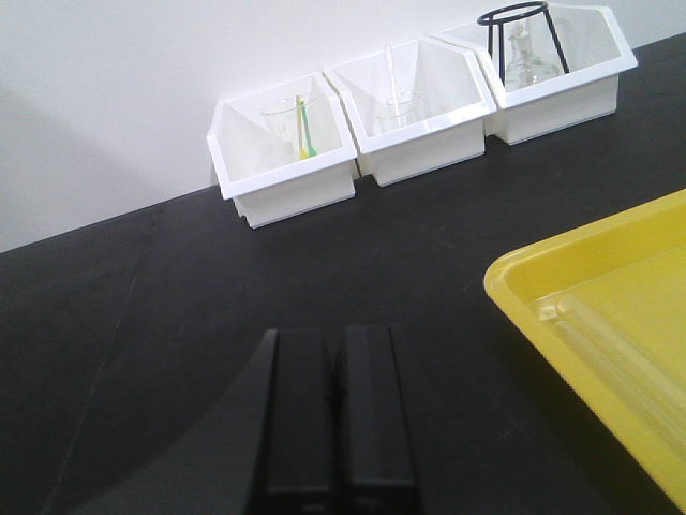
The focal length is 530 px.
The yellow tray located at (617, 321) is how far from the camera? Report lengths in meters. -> 0.334
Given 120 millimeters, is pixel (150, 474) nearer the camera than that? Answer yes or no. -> Yes
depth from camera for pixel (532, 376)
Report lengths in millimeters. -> 313
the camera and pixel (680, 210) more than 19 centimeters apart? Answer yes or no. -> Yes
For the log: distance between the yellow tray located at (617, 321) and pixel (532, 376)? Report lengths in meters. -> 0.071
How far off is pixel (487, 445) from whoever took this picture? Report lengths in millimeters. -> 280
